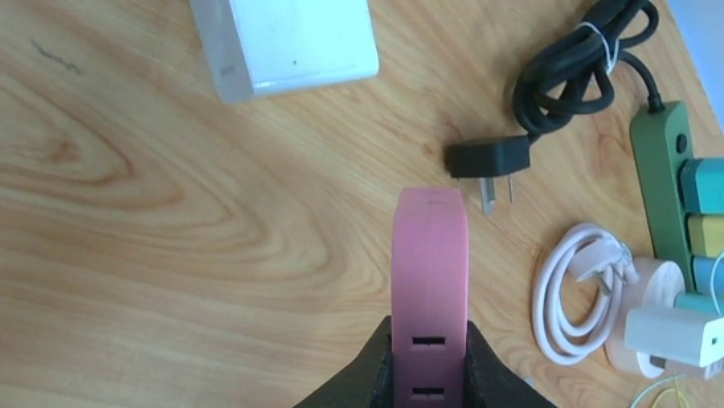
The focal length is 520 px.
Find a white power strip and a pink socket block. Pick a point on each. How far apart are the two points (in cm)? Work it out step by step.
White power strip: at (281, 11), depth ≈ 16.9 cm
Pink socket block: at (430, 219), depth ≈ 11.5 cm
Offset in the image plane ≈ 8.9 cm
Depth offset = 16.9 - 11.5 = 5.4 cm
Total distance = sqrt(offset in the image plane^2 + depth offset^2) = sqrt(8.9^2 + 5.4^2) = 10.4 cm
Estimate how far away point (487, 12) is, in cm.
28.0
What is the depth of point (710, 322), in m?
0.351
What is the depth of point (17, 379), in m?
0.155
